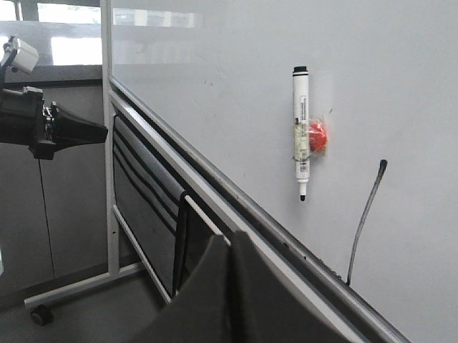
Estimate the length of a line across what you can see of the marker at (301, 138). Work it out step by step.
Real size: about 13.8 cm
Edges: (300, 66), (302, 201)
Size in the image = sqrt((302 - 300)^2 + (201 - 66)^2) = 135 px
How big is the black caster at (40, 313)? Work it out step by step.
Real size: about 6.2 cm
Edges: (36, 308), (47, 323)
Size in the image = sqrt((47 - 36)^2 + (323 - 308)^2) = 19 px
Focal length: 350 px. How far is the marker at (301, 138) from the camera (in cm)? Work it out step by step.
Depth = focal length * real size / size in the image = 350 * 13.8 / 135 = 35.8 cm
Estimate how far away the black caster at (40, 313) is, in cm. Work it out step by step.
Depth = focal length * real size / size in the image = 350 * 6.2 / 19 = 114.2 cm
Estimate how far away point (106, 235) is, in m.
1.192
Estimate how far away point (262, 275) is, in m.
0.084
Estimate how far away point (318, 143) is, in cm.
34.9
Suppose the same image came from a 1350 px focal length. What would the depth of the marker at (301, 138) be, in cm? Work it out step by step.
Depth = focal length * real size / size in the image = 1350 * 13.8 / 135 = 138.0 cm
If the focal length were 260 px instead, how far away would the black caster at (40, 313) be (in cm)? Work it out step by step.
Depth = focal length * real size / size in the image = 260 * 6.2 / 19 = 84.8 cm
